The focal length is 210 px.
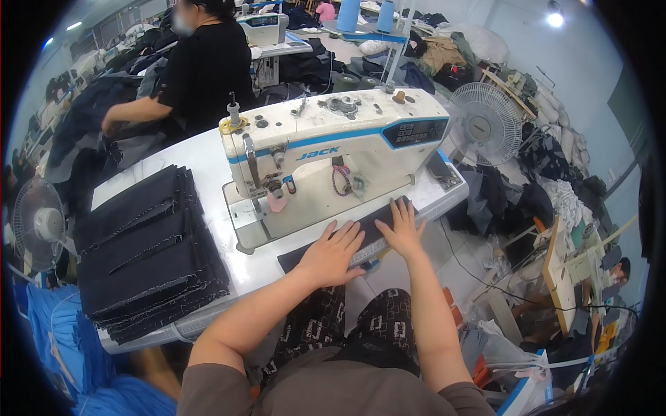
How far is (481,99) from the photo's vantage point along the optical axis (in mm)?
687

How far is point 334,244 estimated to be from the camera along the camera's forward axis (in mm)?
421

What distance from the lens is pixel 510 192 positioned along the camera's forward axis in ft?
3.63

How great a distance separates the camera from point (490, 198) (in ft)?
3.34

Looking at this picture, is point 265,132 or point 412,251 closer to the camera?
point 265,132

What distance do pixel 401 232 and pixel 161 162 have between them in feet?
2.16

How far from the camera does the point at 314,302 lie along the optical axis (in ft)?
1.63

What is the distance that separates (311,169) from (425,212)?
315mm

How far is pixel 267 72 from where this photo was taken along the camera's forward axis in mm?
1246

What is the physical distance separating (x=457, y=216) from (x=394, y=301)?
103.3 centimetres

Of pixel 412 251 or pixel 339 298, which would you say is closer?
pixel 412 251

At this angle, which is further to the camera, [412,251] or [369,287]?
[369,287]

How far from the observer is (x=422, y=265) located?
38.4 cm

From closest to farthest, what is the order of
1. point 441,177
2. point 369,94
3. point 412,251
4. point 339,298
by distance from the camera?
point 369,94
point 412,251
point 339,298
point 441,177

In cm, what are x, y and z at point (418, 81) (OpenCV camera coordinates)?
(53.2, -76.5, 103.6)

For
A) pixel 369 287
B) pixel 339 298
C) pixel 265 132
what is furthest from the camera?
pixel 369 287

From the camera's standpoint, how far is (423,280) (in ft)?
1.23

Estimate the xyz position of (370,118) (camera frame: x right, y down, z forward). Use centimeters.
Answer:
(6.7, -14.7, 32.3)

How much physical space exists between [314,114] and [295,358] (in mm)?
474

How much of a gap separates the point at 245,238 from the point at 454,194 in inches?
23.18

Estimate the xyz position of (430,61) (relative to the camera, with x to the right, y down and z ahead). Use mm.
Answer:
(1344, -1969, 2113)

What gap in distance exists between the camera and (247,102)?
0.83 m

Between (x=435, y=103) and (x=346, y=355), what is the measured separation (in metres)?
0.58
